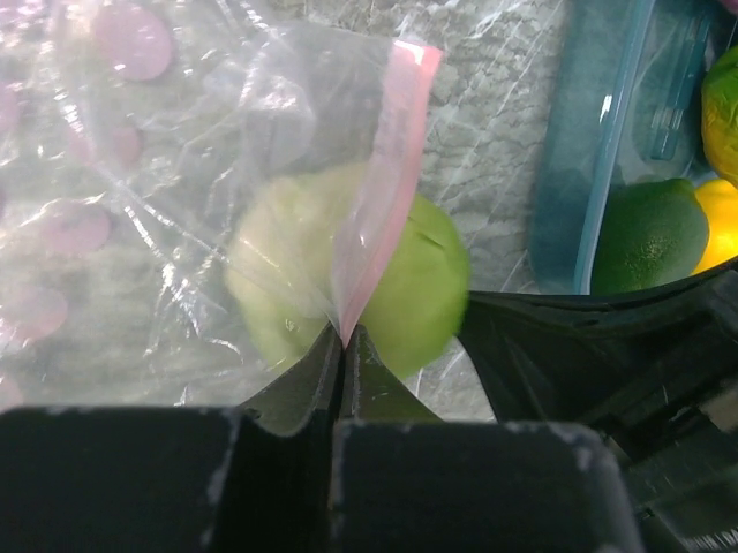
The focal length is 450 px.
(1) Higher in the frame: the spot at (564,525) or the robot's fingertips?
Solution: the robot's fingertips
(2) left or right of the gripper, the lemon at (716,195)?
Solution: right
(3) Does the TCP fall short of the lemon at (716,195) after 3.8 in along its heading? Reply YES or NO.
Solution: YES
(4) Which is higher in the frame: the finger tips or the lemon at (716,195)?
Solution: the lemon at (716,195)
